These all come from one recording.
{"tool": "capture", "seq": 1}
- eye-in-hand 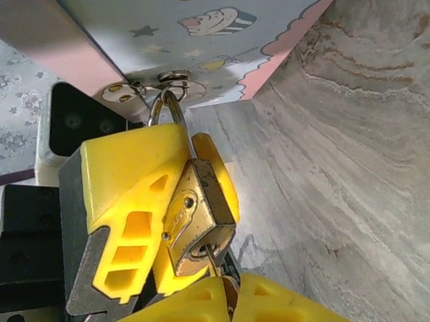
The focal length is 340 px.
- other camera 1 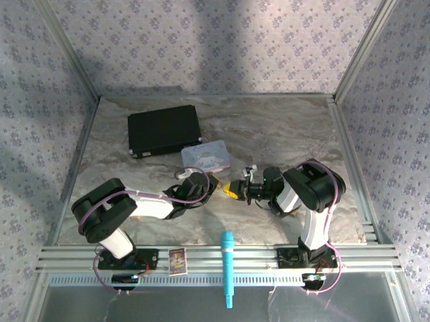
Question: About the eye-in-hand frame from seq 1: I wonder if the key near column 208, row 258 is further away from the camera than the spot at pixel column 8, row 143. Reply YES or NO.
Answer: NO

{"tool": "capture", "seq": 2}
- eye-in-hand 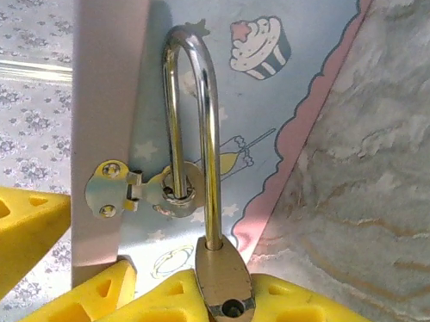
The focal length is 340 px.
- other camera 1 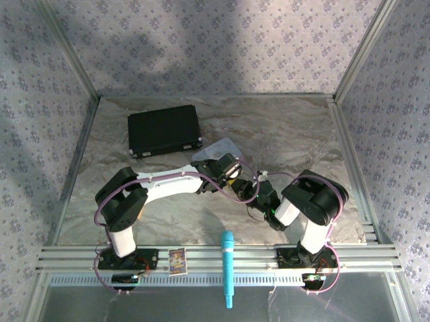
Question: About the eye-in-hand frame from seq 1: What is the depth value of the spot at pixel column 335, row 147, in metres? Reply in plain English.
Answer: Close to 0.121 m.

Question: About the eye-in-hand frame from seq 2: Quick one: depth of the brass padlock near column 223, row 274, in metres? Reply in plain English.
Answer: About 0.085 m from the camera.

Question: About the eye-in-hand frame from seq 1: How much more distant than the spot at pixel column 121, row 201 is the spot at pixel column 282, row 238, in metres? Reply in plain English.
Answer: 0.117 m.

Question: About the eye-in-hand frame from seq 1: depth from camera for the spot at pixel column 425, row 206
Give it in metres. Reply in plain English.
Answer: Close to 0.082 m.

